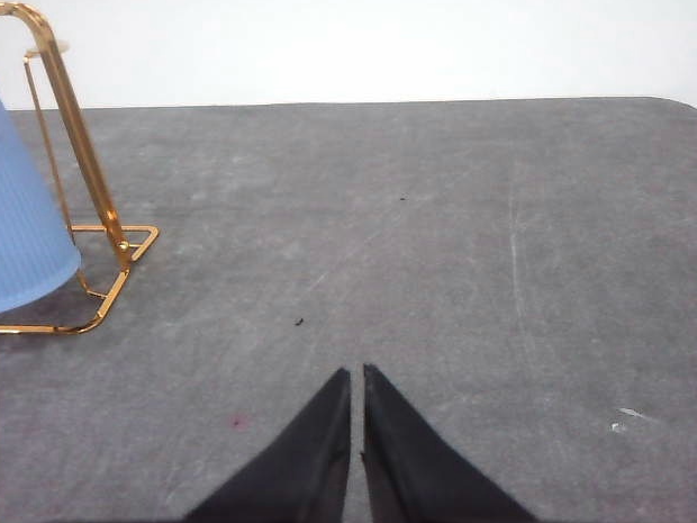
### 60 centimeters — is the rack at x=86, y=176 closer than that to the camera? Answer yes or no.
yes

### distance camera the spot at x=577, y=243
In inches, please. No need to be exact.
Its depth is about 15 inches.

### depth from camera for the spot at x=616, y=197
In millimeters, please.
It's about 432 millimeters away.

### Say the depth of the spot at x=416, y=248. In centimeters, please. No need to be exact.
About 38 centimeters from the camera.

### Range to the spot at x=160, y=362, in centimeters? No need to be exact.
The spot at x=160, y=362 sits about 29 centimeters away.

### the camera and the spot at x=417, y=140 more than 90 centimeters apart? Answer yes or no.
no

